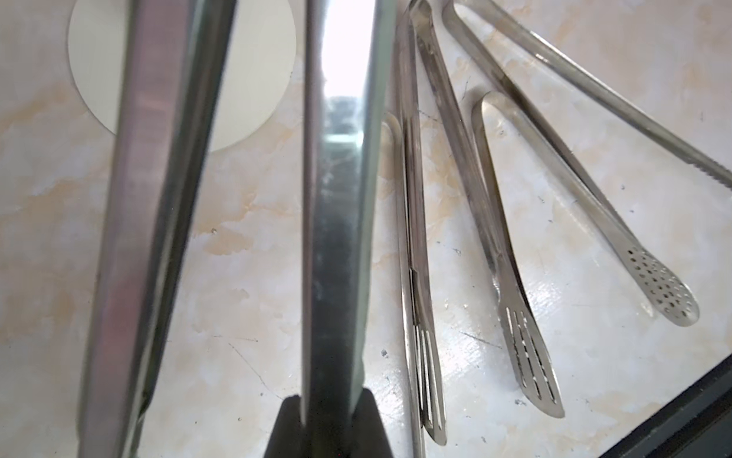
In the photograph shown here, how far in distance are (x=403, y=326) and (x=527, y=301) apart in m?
0.080

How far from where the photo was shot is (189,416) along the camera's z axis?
0.225 metres

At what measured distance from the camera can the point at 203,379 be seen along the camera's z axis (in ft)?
0.747

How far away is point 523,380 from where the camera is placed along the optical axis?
268 millimetres

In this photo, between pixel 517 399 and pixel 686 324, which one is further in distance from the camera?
pixel 686 324

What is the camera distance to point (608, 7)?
11.61 inches

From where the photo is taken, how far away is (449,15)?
26.2 cm

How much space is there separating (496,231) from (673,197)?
134mm

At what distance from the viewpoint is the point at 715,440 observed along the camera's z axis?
11.43 inches

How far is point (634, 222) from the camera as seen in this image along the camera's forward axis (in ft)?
0.956

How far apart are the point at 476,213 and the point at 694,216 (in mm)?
157

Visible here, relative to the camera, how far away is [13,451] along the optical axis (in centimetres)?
20.5

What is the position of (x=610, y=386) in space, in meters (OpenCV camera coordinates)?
(0.154, 0.092, 0.282)

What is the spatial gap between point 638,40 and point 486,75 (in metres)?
0.120

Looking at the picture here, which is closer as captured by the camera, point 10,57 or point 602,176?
point 10,57

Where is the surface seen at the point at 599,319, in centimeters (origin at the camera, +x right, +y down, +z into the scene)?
(14.9, 5.3, 28.2)

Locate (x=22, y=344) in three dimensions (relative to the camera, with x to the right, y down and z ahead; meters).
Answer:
(-0.194, 0.061, 0.206)

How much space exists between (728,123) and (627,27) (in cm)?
9.7

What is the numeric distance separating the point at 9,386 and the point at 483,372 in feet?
0.907

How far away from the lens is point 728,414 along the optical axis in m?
0.293

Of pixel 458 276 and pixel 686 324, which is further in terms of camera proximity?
pixel 686 324
